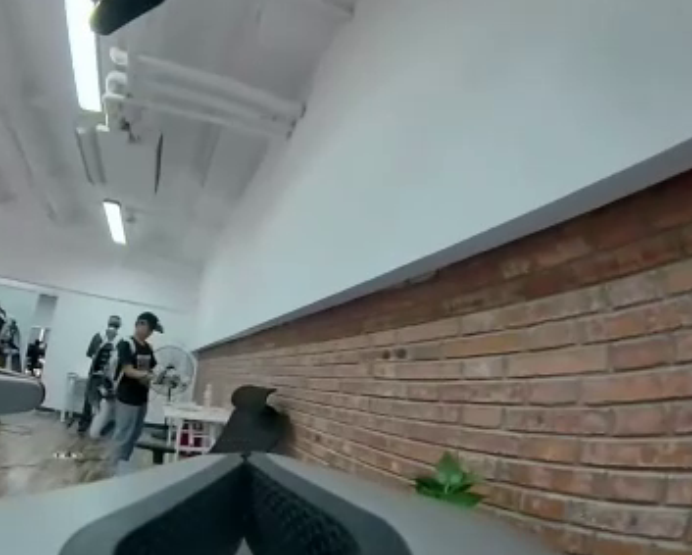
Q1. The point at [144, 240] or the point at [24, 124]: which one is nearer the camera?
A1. The point at [24, 124]

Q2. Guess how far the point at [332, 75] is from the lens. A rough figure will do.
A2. 5ft

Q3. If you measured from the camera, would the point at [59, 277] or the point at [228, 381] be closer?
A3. The point at [228, 381]

